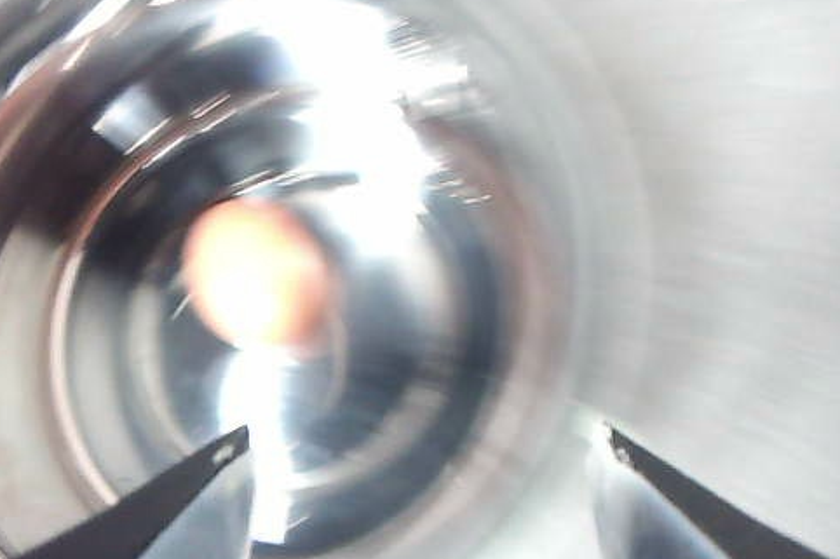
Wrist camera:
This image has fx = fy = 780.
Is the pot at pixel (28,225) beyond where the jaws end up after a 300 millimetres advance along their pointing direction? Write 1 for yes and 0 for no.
0
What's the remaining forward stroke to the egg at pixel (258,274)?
143 millimetres
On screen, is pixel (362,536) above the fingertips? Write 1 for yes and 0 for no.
0
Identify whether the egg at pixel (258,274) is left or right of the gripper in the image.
left
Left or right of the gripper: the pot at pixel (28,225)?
left
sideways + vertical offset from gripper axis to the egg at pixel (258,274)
58 millimetres to the left, 21 millimetres down
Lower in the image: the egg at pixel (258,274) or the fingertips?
the fingertips
